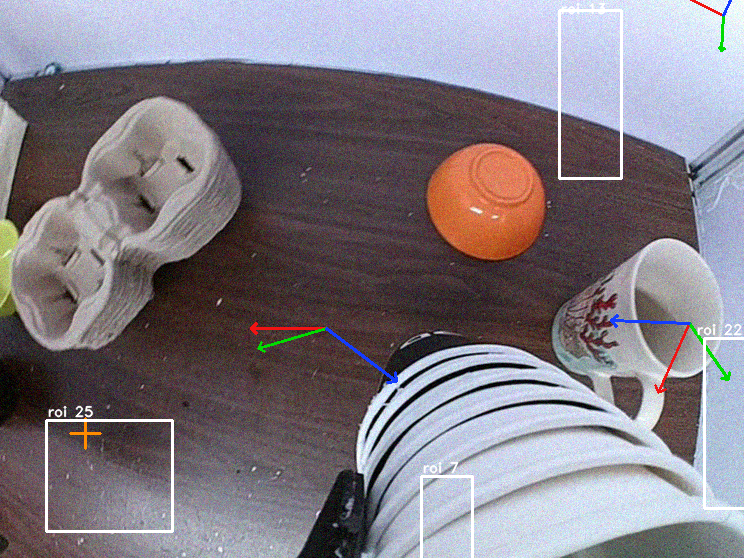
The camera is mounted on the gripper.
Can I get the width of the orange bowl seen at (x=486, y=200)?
Best guess: 110 mm.
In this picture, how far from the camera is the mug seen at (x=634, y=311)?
Close to 204 mm.
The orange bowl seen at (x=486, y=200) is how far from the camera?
316 mm.
